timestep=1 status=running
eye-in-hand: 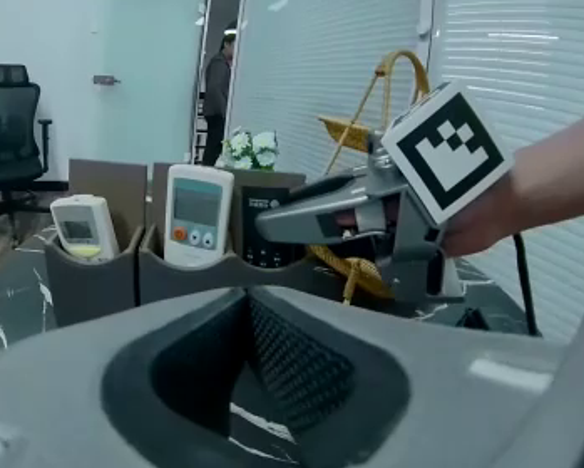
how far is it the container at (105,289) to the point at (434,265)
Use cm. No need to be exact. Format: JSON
{"answer_cm": 27}
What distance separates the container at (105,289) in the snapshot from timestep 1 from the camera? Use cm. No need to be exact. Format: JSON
{"answer_cm": 19}
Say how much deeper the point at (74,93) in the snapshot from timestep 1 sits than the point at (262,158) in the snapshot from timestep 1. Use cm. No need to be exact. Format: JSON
{"answer_cm": 86}
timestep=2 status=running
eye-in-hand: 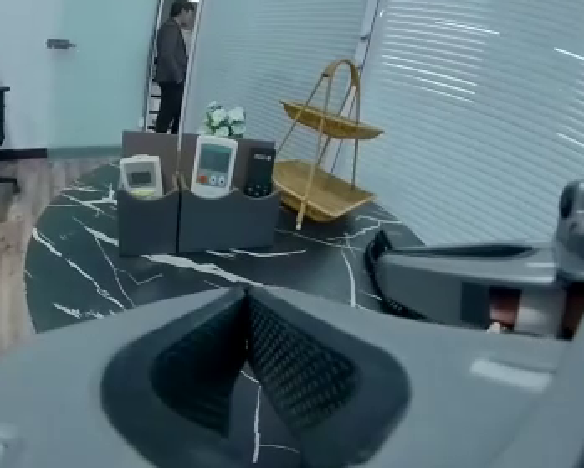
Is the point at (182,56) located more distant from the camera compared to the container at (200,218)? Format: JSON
{"answer": true}
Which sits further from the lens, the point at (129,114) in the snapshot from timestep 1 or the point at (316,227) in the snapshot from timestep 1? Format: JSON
{"answer": "point at (129,114) in the snapshot from timestep 1"}
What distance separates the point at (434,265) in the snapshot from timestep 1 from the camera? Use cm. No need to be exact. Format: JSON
{"answer_cm": 20}
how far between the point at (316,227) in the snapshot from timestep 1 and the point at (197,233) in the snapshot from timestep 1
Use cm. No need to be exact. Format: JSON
{"answer_cm": 10}
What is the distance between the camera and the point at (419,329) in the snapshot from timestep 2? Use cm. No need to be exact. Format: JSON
{"answer_cm": 8}
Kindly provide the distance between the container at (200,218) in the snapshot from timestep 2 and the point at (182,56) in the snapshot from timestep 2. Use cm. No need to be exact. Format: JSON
{"answer_cm": 216}
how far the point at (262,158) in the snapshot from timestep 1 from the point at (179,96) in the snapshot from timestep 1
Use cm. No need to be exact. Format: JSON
{"answer_cm": 196}
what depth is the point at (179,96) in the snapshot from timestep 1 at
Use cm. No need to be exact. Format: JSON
{"answer_cm": 183}
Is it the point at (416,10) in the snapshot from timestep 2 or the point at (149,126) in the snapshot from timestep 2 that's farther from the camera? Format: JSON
{"answer": "point at (149,126) in the snapshot from timestep 2"}
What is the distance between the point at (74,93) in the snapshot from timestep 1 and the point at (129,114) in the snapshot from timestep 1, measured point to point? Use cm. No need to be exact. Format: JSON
{"answer_cm": 50}
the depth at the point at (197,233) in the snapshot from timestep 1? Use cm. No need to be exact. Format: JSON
{"answer_cm": 22}
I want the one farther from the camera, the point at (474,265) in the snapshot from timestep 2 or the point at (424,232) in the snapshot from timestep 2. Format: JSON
{"answer": "point at (424,232) in the snapshot from timestep 2"}
